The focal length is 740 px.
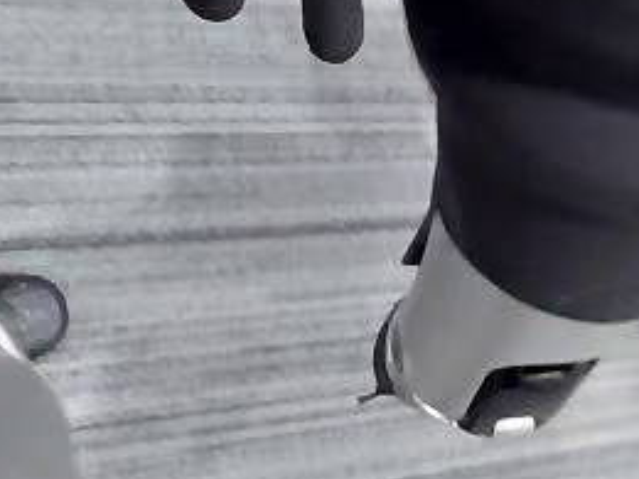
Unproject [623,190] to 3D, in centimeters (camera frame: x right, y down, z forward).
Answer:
(3.2, -0.5, 7.4)

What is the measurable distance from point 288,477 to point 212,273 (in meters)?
0.172

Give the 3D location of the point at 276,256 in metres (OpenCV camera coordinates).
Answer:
(-0.032, 0.014, 0.604)

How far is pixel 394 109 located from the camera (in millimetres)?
607

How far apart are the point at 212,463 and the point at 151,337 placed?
0.353 feet

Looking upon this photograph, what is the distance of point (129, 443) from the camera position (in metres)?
0.599

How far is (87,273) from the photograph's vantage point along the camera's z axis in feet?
1.918

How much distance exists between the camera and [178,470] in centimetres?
60.7

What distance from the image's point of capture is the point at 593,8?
0.205ft

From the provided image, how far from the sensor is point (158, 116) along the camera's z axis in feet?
1.909

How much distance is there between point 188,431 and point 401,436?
17.0 centimetres

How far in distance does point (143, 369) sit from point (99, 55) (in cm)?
23.6

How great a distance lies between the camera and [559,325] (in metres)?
0.109

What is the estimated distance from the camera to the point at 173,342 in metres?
0.598

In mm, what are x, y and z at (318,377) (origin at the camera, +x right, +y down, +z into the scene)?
(2, 110, 619)

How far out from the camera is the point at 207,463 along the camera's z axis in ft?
2.003

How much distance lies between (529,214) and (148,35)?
1.758 ft

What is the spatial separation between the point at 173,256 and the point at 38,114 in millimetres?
142
